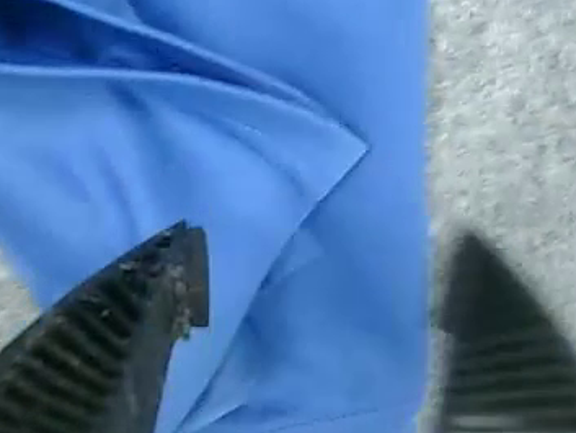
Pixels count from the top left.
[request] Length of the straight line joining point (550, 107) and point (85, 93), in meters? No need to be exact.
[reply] 0.12 m
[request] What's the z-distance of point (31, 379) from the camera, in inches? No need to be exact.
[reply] 4 in
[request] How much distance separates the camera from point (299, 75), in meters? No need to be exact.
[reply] 0.18 m
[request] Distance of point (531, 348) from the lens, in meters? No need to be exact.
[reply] 0.10 m
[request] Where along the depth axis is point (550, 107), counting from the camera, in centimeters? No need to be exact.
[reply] 20 cm
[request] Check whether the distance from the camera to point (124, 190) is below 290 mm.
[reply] yes
